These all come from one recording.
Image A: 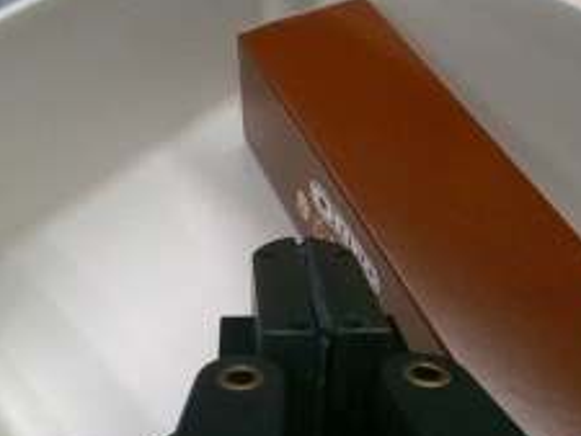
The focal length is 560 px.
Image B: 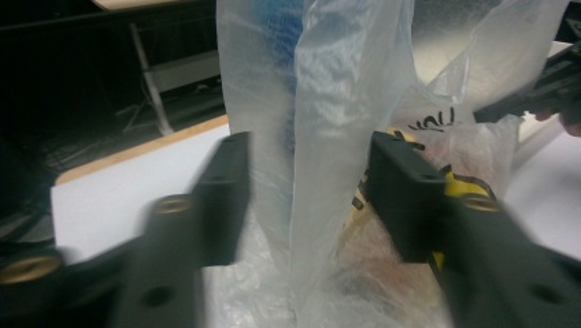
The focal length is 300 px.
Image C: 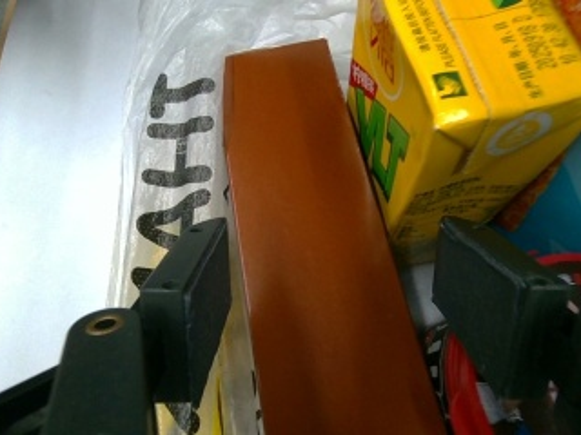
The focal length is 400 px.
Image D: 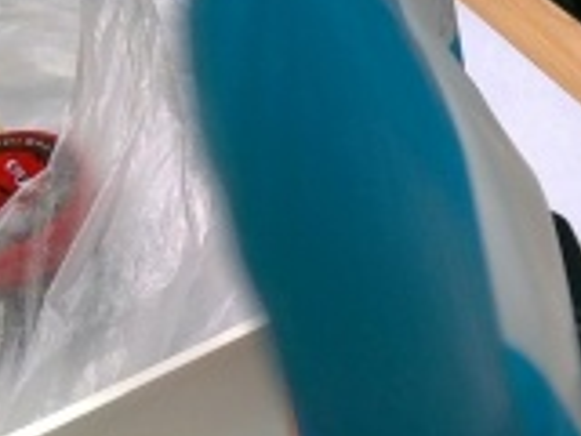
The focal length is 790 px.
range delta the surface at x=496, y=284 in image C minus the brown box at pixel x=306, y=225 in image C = -5.6 centimeters
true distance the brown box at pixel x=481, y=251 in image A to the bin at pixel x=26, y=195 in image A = 15.2 centimeters
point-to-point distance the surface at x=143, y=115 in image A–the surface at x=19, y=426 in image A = 12.0 centimeters
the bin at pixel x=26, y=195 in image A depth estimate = 19.5 centimeters
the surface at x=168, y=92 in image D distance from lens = 30.5 centimeters
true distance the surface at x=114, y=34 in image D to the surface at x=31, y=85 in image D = 16.9 centimeters
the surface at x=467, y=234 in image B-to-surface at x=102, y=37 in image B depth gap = 140.3 centimeters
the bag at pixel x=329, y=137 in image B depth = 11.0 centimeters
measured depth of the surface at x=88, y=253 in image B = 28.4 centimeters
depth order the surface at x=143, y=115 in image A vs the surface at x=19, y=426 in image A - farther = the surface at x=143, y=115 in image A
